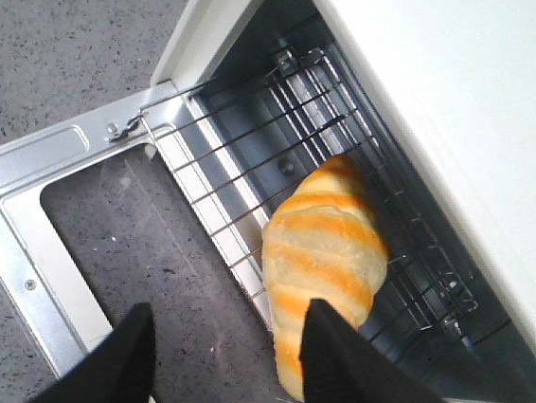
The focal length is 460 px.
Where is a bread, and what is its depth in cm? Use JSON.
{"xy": [324, 251], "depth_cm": 26.0}
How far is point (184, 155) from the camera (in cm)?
33.3
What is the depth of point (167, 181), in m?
0.364
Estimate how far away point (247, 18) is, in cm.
27.0
